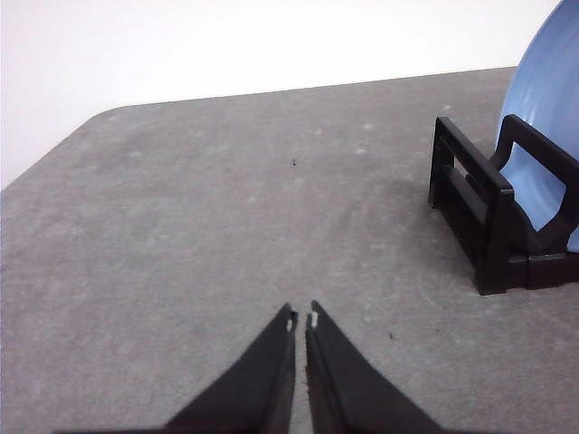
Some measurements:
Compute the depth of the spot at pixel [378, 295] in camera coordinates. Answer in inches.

~11 inches

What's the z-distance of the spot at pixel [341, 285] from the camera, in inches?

~12 inches

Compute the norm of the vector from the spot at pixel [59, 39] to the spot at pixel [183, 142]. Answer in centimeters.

~32 centimeters

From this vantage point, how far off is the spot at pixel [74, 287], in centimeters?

~33 centimeters

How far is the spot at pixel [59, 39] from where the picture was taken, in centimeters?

~68 centimeters

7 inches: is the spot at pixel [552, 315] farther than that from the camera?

Yes

